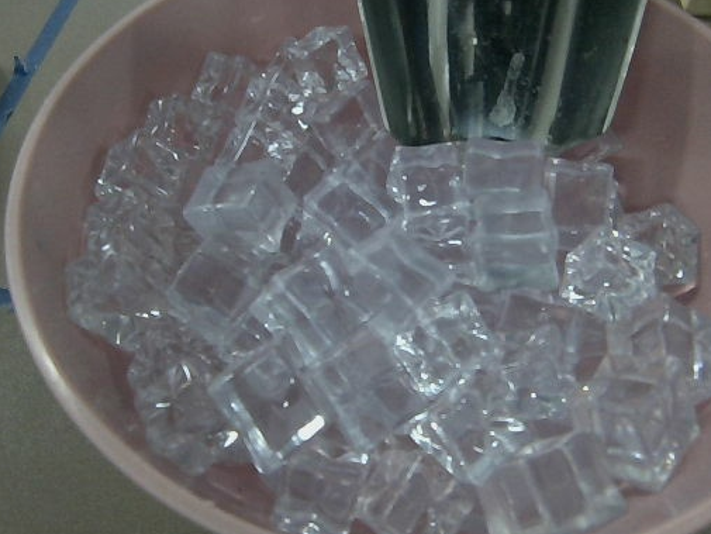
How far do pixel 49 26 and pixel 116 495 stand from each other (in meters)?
0.257

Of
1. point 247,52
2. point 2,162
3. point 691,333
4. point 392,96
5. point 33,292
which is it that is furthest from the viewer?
point 2,162

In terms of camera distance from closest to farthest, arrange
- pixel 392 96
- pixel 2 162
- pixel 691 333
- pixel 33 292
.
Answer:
pixel 33 292 → pixel 691 333 → pixel 392 96 → pixel 2 162

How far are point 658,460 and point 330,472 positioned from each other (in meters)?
0.077

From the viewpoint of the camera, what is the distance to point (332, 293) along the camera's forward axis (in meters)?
0.182

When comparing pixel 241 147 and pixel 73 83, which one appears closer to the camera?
pixel 73 83

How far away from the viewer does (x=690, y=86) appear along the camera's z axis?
19.9 centimetres

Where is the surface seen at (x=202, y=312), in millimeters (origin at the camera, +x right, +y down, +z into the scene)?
(-42, 12, 178)

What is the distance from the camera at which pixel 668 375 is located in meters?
0.162

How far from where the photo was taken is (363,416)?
16.6cm

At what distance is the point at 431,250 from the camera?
19.7 centimetres

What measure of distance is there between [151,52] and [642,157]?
0.163 metres

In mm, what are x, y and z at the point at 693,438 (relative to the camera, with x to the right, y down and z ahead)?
(81, 41, 159)

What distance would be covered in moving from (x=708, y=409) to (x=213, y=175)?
150 millimetres

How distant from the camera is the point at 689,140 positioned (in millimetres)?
203

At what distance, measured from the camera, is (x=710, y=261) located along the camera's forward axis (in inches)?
7.63

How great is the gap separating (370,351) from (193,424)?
0.048 m

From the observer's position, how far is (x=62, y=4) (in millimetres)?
355

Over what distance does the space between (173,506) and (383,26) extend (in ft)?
0.458

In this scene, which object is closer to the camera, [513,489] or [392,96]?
[513,489]

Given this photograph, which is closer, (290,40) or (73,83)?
(73,83)

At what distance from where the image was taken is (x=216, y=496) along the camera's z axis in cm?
13.0

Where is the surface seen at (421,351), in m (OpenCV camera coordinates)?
(0.018, 0.023, 0.176)
